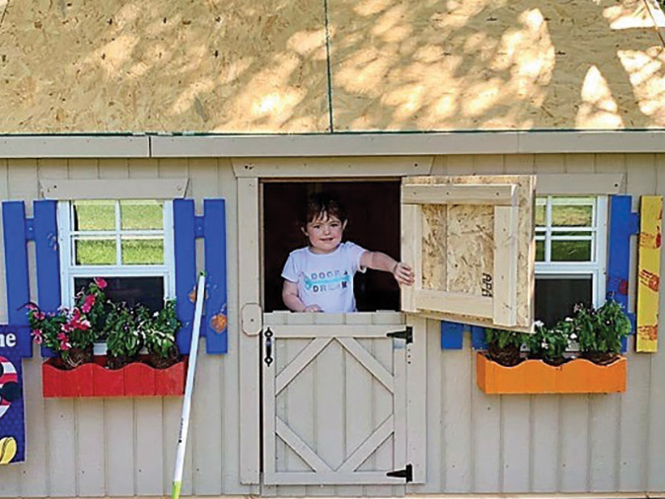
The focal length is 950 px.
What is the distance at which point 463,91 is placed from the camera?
5639 mm

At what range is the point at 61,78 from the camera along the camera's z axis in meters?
5.64

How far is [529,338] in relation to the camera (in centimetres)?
547

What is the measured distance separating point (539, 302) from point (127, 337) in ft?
7.90

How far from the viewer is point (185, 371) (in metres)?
5.48

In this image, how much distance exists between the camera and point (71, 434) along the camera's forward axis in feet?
18.5

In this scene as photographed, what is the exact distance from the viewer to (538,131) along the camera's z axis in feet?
17.7

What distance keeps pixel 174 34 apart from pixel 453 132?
72.6 inches

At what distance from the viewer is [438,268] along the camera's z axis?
5391 millimetres

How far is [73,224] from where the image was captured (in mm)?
5497

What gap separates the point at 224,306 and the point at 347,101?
140 cm

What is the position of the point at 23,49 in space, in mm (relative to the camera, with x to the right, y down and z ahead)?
(-1876, -1215, 5756)

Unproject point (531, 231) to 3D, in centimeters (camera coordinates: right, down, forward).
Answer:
(104, -9, 496)

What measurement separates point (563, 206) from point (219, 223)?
6.58ft

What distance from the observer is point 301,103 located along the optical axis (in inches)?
220

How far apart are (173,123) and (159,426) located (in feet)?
5.87

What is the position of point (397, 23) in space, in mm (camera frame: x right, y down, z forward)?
(408, -1420, 5995)

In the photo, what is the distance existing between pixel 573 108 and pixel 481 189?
89 centimetres
